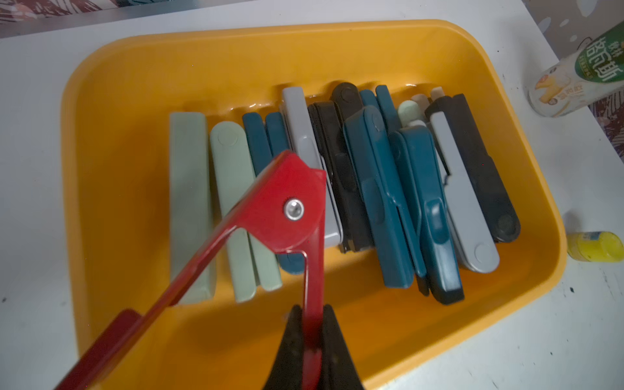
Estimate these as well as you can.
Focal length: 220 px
The distance between the lens and pixel (392, 81) is 26.3 centimetres.
In this image, the depth of pixel (264, 317) is roughly 19.1 centimetres.
The distance of pixel (204, 187) from pixel (64, 45) is about 20.3 centimetres.
With pixel (204, 187) set to zero depth, pixel (555, 108) sits at 12.5 centimetres.
The camera is separated from pixel (455, 198) by 19.7 centimetres.
The camera sees pixel (357, 313) at a depth of 20.4 centimetres.
